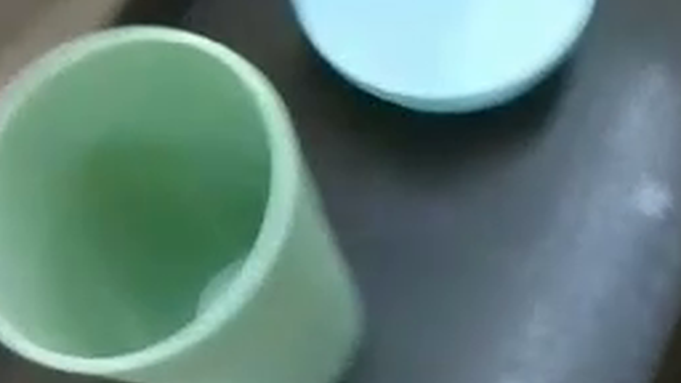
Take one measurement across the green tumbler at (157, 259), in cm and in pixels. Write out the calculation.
Actual size ~ 8.4 cm
Endpoints: (134, 381), (200, 39)
Size in pixels = sqrt((200 - 134)**2 + (381 - 39)**2) = 348 px
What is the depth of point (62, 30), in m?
0.438
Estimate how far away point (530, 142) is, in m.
0.384
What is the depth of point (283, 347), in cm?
26.3
